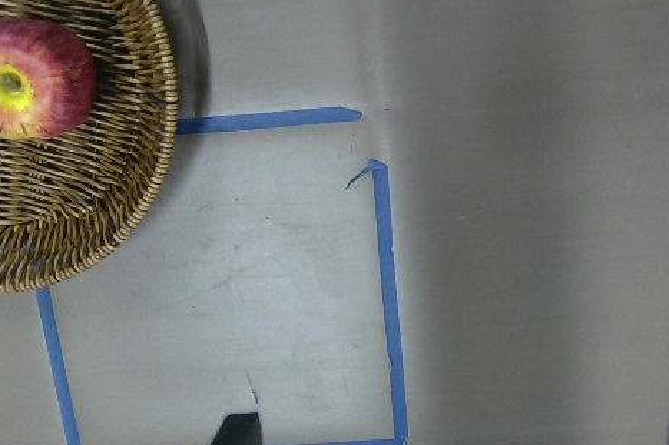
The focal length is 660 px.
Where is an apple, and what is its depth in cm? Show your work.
Location: (25, 75)
Opposite edges: (22, 17), (22, 138)
Size in pixels = 138 - 17 = 121 px
Real size ~ 6.5 cm
Depth = focal length * real size / size in pixels = 660 * 6.5 / 121 = 35.5 cm
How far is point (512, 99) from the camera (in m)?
0.419
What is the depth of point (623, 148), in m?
0.424
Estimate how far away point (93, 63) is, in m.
0.393
